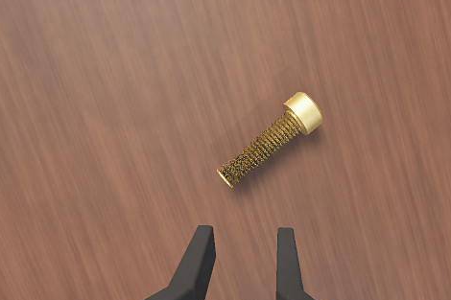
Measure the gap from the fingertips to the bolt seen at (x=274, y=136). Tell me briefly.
6.3 centimetres from the fingertips.
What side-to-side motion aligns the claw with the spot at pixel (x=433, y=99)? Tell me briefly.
Something like 9.1 centimetres to the right.
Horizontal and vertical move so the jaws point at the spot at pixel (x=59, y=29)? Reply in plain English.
9.2 centimetres to the left and 5.6 centimetres up in the gripper's frame.
